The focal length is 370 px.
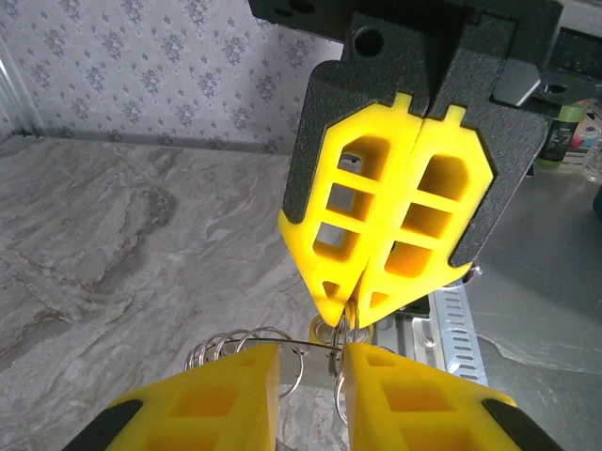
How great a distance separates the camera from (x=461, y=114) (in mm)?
78

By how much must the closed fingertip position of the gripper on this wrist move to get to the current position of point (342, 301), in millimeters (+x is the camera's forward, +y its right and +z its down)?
(9, 9, -14)

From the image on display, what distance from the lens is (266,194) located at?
0.603m

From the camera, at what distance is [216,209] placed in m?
0.570

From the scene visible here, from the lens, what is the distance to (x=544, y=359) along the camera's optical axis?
1.270ft

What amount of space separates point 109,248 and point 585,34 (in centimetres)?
53.8

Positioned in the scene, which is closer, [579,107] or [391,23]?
[391,23]

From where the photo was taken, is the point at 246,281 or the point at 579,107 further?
the point at 579,107

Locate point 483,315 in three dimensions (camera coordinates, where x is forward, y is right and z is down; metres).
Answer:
(0.430, 0.208, 0.104)

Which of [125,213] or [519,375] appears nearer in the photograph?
[519,375]

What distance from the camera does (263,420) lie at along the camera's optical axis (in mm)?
64

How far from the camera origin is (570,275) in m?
0.477

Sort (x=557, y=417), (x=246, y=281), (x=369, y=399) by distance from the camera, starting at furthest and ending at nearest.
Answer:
(x=246, y=281), (x=557, y=417), (x=369, y=399)

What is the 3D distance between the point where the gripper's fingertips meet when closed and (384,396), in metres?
0.030

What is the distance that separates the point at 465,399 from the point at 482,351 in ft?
1.261

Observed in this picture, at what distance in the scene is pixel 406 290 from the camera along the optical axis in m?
0.099

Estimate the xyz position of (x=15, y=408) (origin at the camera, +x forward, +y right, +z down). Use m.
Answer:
(0.341, -0.271, 0.170)

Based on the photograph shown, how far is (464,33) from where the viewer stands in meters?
0.072

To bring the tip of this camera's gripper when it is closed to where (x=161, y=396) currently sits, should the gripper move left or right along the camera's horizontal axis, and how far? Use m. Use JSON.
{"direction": "left", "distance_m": 0.027}

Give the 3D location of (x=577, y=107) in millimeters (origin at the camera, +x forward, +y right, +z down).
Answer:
(624, 465, -203)

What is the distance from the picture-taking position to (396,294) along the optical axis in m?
0.100

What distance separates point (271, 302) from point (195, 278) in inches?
4.11

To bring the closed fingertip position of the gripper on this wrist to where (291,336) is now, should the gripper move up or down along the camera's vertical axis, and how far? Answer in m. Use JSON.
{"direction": "down", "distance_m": 0.087}

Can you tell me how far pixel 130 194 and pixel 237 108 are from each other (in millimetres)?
273

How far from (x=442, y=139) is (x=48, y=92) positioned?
0.924 m

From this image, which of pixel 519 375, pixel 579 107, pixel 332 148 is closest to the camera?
pixel 332 148

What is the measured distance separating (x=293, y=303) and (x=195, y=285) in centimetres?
12.5
